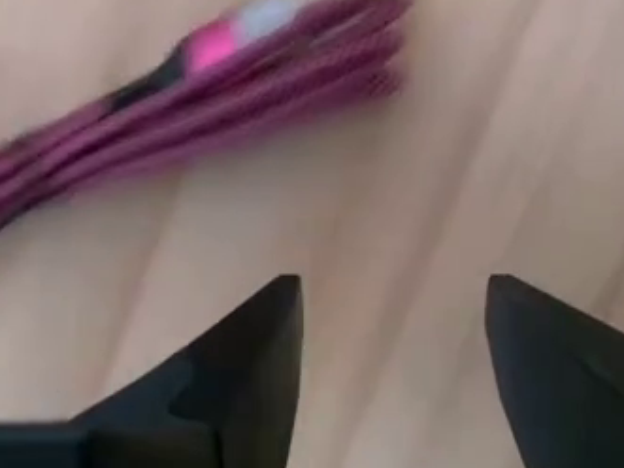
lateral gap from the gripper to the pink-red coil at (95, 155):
Left: 6.0 cm
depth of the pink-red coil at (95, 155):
12.1 cm
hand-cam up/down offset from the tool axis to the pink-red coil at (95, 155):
Up: 2.2 cm
